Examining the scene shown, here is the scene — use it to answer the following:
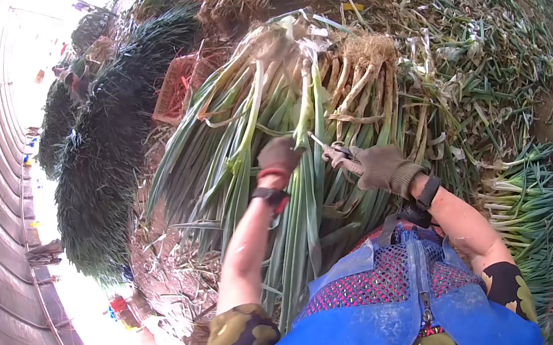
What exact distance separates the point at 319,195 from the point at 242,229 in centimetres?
23.7

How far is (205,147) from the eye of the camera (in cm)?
77.6

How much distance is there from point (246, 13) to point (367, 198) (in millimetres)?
1658

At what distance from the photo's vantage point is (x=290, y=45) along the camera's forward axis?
713 mm

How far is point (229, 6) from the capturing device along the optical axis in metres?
1.34

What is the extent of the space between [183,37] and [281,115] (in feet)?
5.67

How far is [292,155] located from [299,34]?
2.153 ft

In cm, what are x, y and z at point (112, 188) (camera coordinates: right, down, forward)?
(-164.5, 16.1, 167.5)

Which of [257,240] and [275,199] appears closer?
[257,240]

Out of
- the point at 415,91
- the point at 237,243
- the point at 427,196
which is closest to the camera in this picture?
the point at 427,196

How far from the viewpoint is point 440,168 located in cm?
76.6

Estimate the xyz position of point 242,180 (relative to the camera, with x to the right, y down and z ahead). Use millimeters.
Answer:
(-97, 24, 608)

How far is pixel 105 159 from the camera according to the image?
152.9 centimetres

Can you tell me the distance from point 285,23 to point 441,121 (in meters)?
0.77

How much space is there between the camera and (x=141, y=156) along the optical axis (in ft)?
6.02

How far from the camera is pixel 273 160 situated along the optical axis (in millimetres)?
458

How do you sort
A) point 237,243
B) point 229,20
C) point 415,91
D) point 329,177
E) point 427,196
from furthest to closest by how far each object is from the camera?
point 229,20
point 415,91
point 329,177
point 237,243
point 427,196

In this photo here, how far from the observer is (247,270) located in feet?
1.11

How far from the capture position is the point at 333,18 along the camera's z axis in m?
1.21

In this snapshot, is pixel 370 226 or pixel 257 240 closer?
pixel 257 240

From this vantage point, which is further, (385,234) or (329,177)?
(329,177)

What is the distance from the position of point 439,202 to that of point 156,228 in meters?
2.18

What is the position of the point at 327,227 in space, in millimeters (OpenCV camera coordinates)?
(137, 148, 550)
